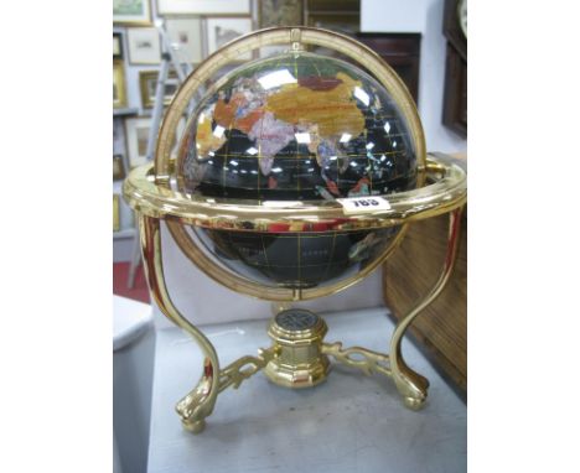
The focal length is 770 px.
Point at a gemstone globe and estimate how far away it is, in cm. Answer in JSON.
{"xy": [296, 164], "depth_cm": 96.3}
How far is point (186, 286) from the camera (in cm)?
133.6
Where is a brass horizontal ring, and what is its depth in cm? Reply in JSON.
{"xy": [299, 209], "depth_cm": 90.6}
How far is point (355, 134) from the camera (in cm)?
98.0
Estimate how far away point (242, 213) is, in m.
0.910
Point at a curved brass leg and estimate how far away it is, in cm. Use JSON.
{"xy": [211, 364], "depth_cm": 109.3}
